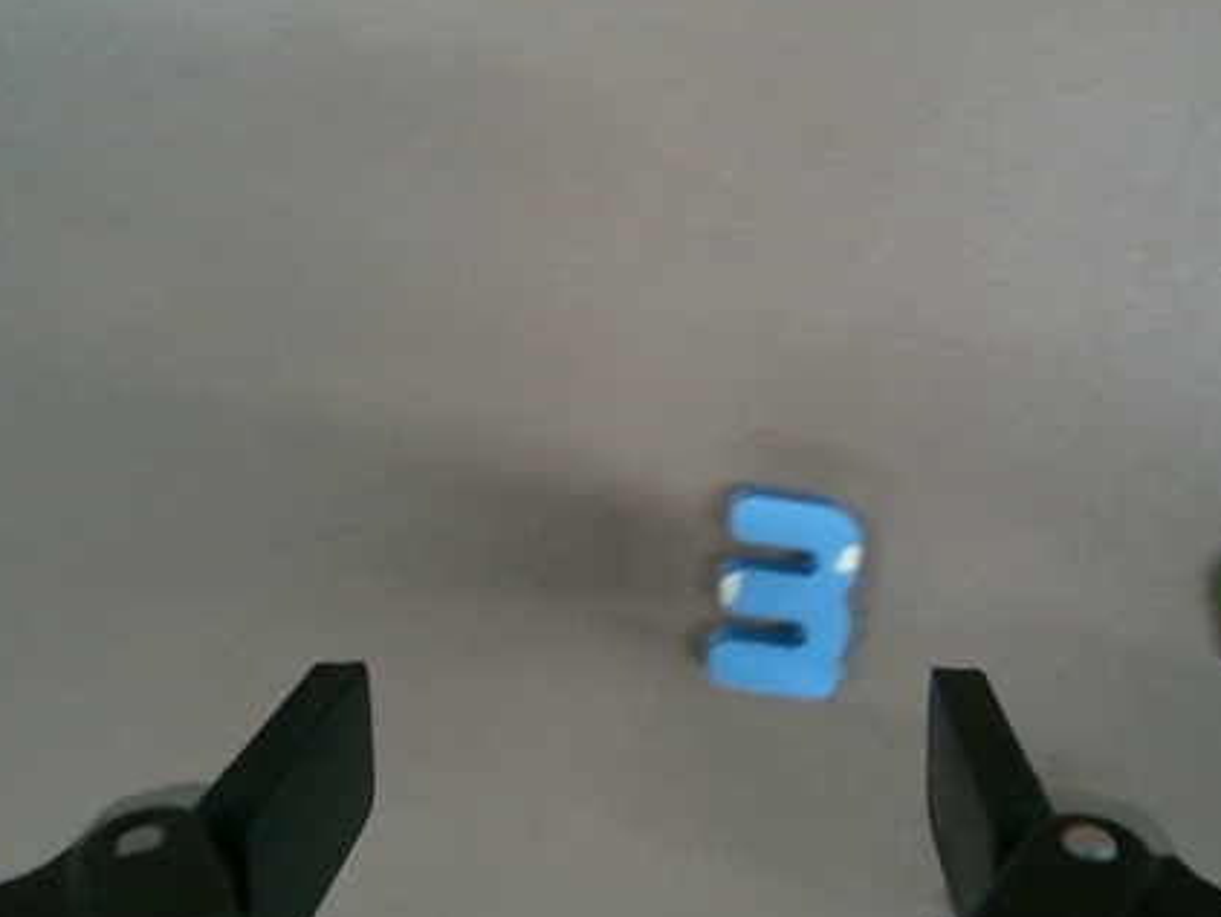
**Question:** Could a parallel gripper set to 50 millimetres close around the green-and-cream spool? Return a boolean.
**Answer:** no green-and-cream spool in this image

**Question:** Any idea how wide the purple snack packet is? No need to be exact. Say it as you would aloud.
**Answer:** purple snack packet not visible

**Question:** What size is the blue E-like letter along its longest edge? No need to be exact. Say it as you would aloud.
**Answer:** thirty-eight millimetres

